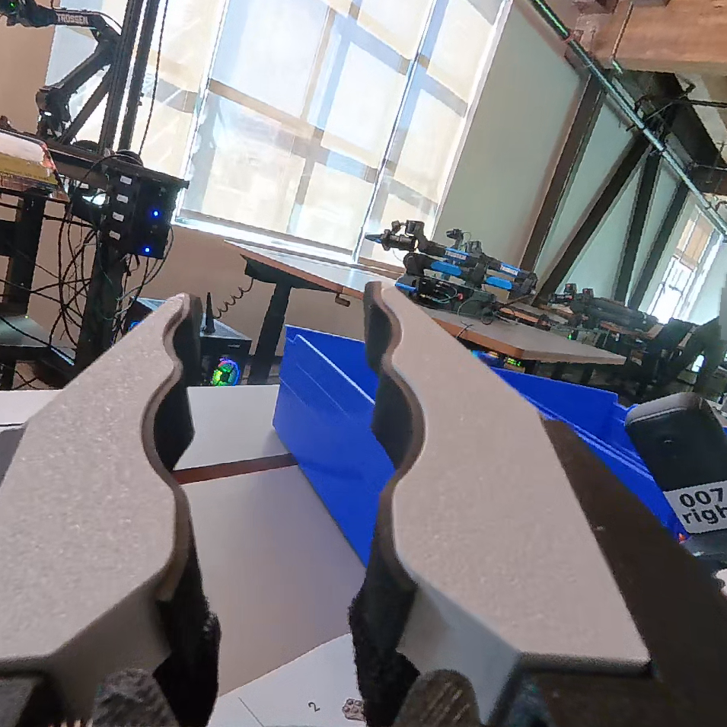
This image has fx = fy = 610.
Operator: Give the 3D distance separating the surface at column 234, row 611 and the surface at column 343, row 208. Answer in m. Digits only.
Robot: 3.840
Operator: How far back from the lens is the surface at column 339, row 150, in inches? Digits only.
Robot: 148.4
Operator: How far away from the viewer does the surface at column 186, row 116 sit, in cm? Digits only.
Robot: 287.1
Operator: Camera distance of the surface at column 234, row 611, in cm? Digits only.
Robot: 32.6
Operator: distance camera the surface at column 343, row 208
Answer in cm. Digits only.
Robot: 398.7
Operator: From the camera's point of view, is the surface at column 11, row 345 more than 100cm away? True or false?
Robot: True
